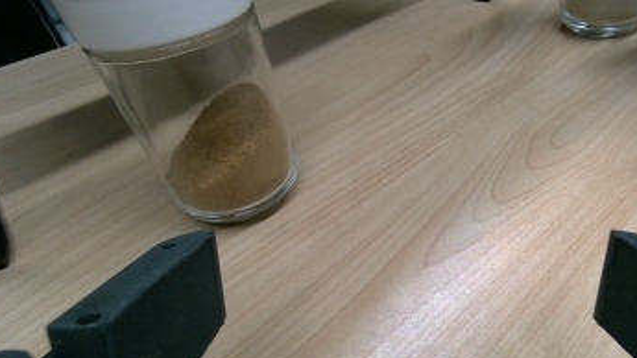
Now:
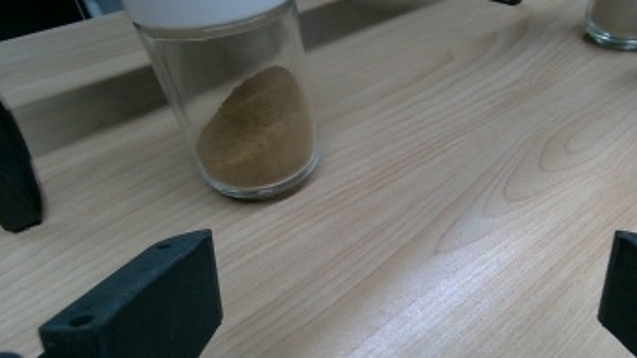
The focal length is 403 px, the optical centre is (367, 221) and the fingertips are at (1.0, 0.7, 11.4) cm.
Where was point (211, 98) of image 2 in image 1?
[178, 121]
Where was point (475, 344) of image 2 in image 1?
out of view
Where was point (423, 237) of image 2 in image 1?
[412, 248]
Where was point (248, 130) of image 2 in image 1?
[219, 151]
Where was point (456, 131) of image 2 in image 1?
[439, 134]
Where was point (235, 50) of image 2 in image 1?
[196, 69]
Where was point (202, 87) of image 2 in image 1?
[166, 111]
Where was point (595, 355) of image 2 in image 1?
out of view
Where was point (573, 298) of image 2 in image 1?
[574, 301]
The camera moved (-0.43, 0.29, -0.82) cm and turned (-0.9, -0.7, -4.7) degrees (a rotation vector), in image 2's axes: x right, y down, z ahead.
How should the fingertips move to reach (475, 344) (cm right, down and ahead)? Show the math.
Same point in image 1: out of view, so can't triangulate
Estimated depth ≈ 12.5 cm
Right of the camera = (x - centre x) * depth / focal length = (475 - 367) * 12.5 / 403 = 3.3 cm
Down from the camera = (y - centre y) * depth / focal length = (344 - 221) * 12.5 / 403 = 3.8 cm
From the fingertips = (right, down, depth) - fingertips = (3.3, 3.8, 12.5) - (1.0, 0.7, 11.4) = (2.3, 3.1, 1.1) cm
Is that point where the fingertips would close? no
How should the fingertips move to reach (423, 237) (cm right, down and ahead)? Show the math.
Same point in image 1: (412, 248)
Lens distortion: small
Corrected for the turn = (412, 248) rotated by (0.9, 0.7, 4.7) degrees = (415, 245)
Disparity in x = 415 - 423 = -8 px, too small to triangulate
Estimated depth ≈ 15.8 cm
Right of the camera = (x - centre x) * depth / focal length = (423 - 367) * 15.8 / 403 = 2.2 cm
Down from the camera = (y - centre y) * depth / focal length = (237 - 221) * 15.8 / 403 = 0.6 cm
From the fingertips = (right, down, depth) - fingertips = (2.2, 0.6, 15.8) - (1.0, 0.7, 11.4) = (1.2, -0.1, 4.4) cm
Is that point where the fingertips would close? no
